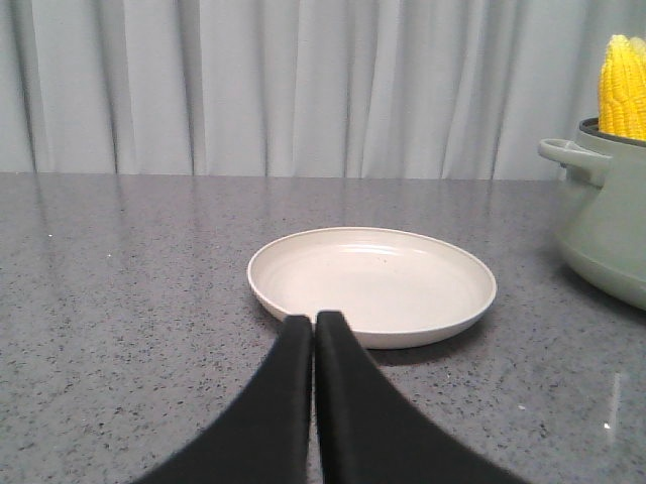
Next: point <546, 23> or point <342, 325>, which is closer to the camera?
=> point <342, 325>
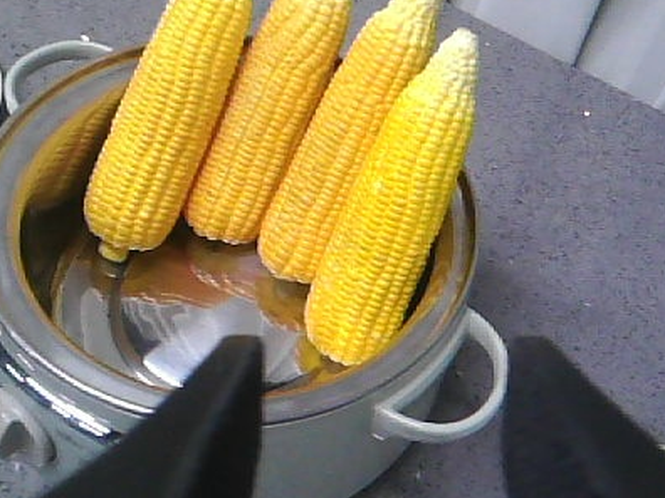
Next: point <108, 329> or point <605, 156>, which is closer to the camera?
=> point <108, 329>
